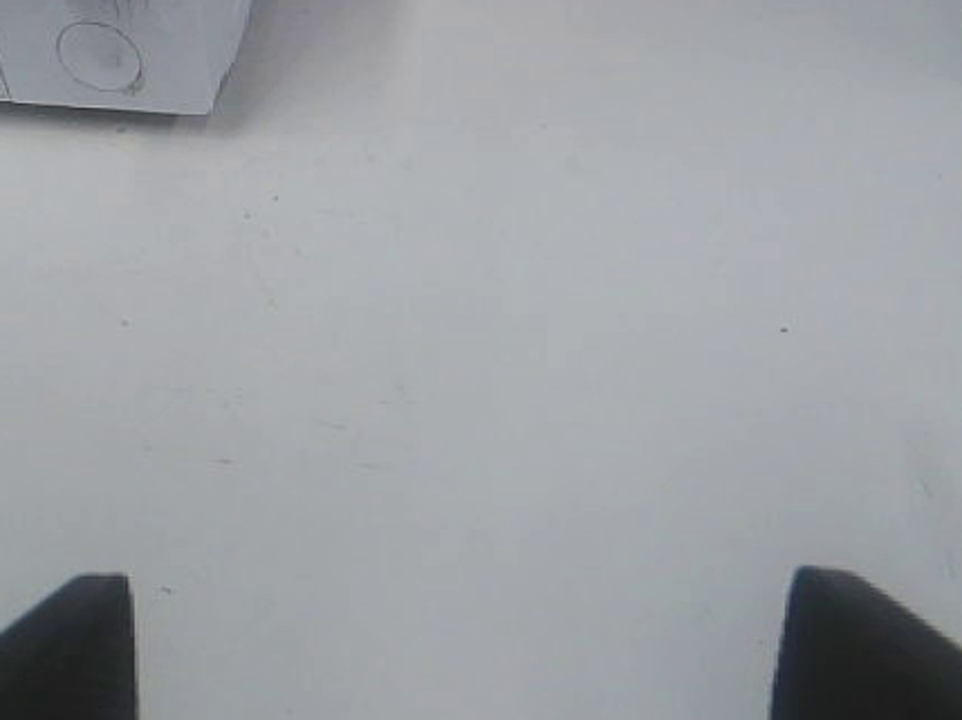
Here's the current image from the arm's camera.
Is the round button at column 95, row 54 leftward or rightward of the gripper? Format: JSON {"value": "left"}
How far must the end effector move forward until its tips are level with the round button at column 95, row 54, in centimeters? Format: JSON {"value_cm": 41.2}
